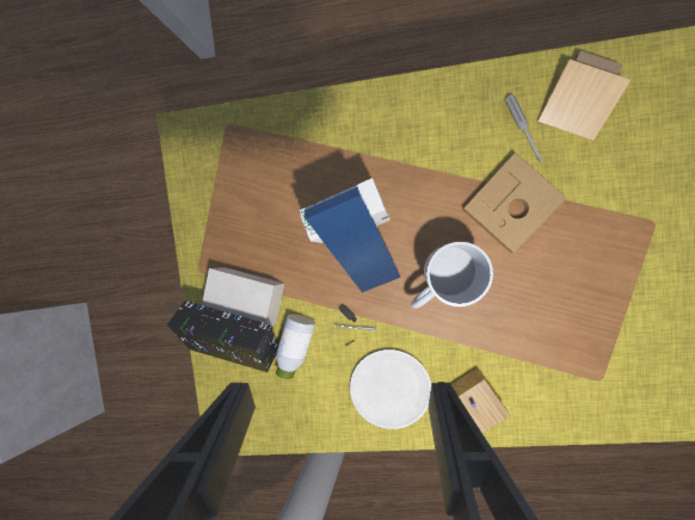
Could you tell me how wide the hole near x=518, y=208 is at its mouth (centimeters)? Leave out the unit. 2.9
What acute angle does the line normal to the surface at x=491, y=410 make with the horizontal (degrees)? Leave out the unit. 90
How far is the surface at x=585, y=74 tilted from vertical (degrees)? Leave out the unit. 65
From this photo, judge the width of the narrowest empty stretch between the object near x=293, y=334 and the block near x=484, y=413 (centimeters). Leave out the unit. 23.6
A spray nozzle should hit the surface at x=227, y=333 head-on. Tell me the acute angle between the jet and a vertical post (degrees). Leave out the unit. 42
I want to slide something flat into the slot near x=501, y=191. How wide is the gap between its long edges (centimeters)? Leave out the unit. 2.4
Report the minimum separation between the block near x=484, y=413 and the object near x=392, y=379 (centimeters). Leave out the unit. 3.1
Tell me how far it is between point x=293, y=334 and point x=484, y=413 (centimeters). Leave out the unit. 30.6
